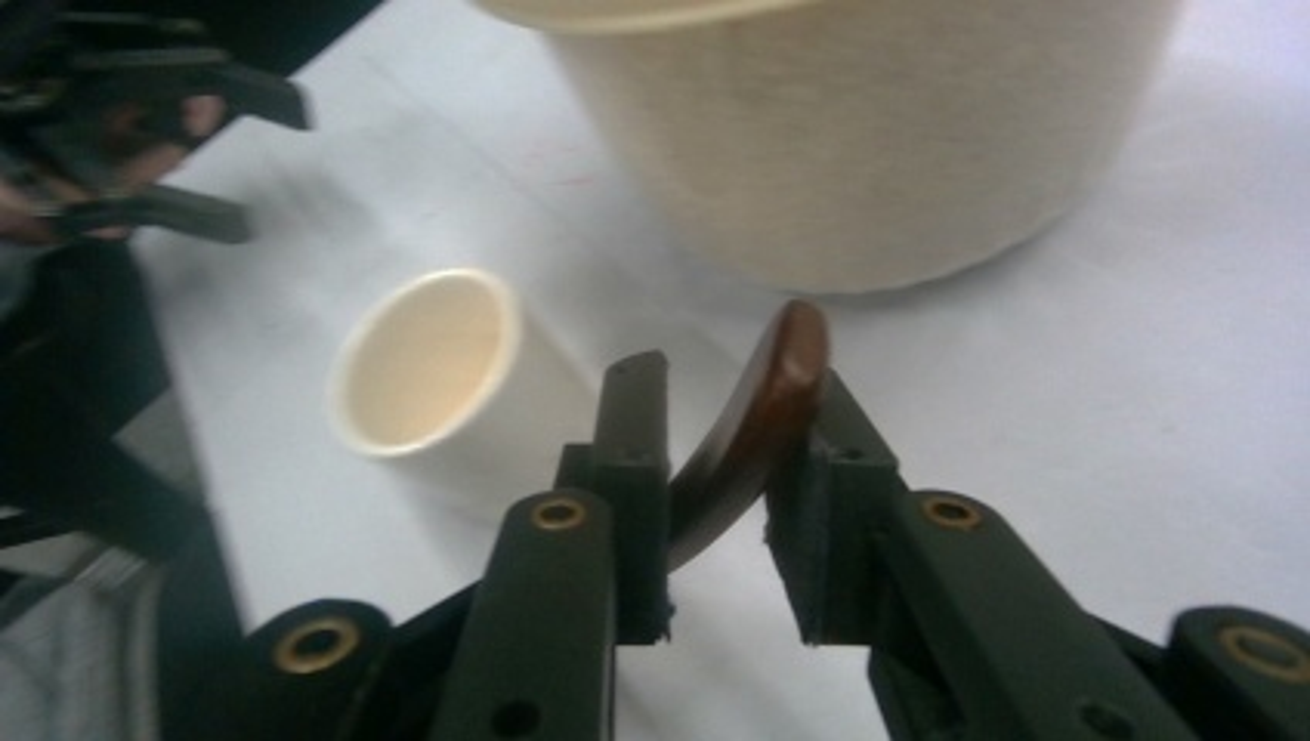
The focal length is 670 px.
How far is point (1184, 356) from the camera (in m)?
0.183
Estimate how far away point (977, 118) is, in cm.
14.8
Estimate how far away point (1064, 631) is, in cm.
5.5
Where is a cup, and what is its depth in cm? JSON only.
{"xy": [461, 359], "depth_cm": 23.2}
